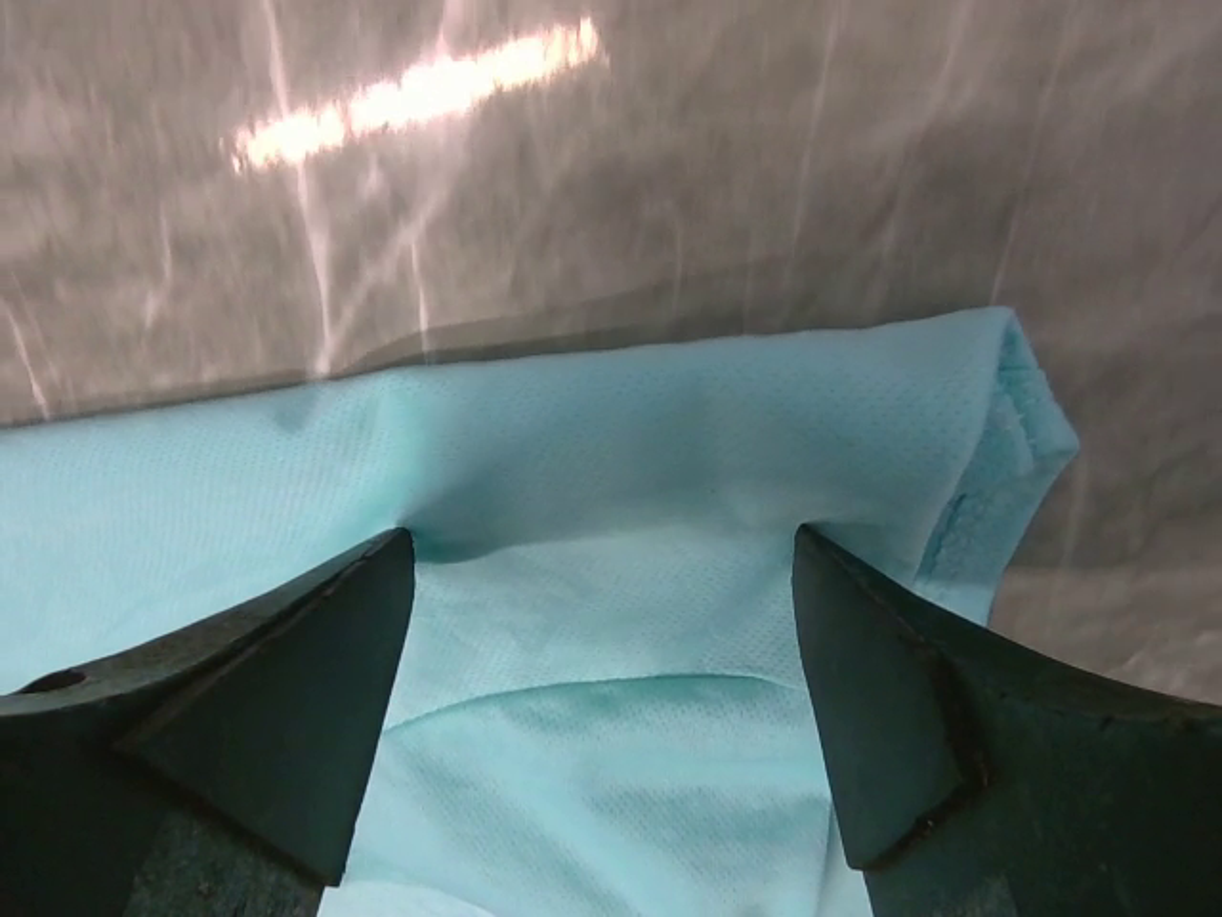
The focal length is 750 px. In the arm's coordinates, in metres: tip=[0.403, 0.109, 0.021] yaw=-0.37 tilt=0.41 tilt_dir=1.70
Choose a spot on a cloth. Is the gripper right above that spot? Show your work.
Cloth: at (600, 746)
Where the gripper would land: (599, 548)
Offset right in the image ≈ 0.000 m
Offset up in the image ≈ -0.050 m
Image right, in the arm's axes = (cos(yaw), sin(yaw)) = (cos(-0.37), sin(-0.37)) = (0.932, -0.362)
Image up, in the arm's axes = (-sin(yaw), cos(yaw)) = (0.362, 0.932)
Move = offset right × image right + offset up × image up = 0.000 × (0.932, -0.362) + (-0.050) × (0.362, 0.932) = (-0.018, -0.047) m
Target = tip + move = (0.403, 0.109) + (-0.018, -0.047) = (0.385, 0.062) m
Distance to move = √((-0.018)² + (-0.047)²) = 0.050 m
Lined up (within 0.02 m)? 0.050 ≥ 0.02, so no
